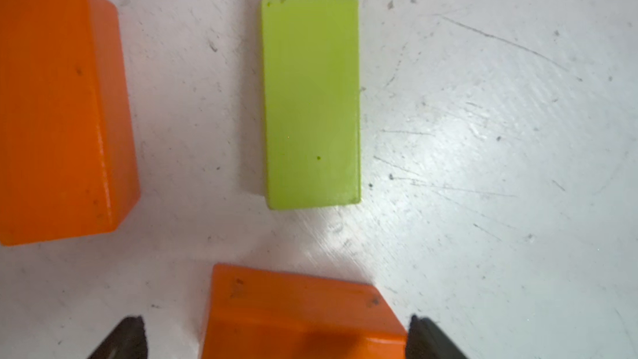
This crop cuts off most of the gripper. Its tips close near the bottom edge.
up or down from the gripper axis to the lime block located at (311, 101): up
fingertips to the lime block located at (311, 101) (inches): 2.4
